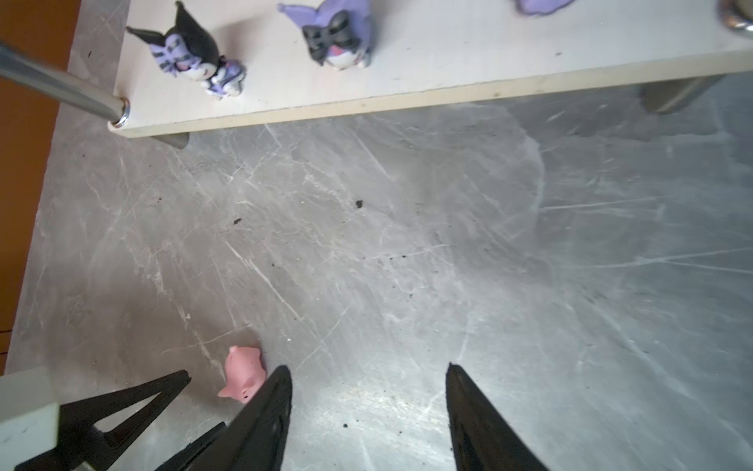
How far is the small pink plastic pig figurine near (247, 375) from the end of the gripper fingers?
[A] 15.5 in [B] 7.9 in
B

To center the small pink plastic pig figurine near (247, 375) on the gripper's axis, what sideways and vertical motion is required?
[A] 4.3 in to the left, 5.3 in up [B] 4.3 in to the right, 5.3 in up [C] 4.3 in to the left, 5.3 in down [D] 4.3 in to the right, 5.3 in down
C

